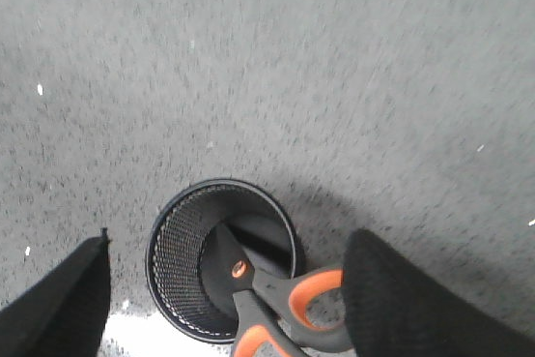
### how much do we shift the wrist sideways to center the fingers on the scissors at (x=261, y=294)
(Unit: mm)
16 mm right.

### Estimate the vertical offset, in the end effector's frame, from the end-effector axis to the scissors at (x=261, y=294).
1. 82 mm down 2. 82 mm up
1. 82 mm down

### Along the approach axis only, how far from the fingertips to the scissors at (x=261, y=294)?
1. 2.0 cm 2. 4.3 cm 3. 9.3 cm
3. 9.3 cm

